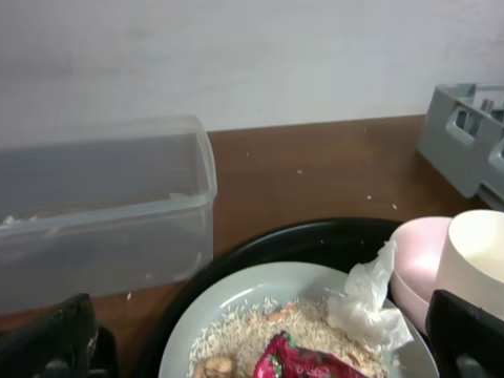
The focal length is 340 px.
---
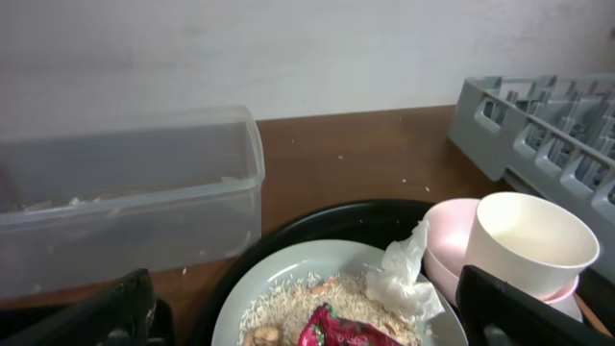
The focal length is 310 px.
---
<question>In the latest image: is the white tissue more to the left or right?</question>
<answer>Right</answer>
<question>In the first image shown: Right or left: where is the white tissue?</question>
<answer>Right</answer>
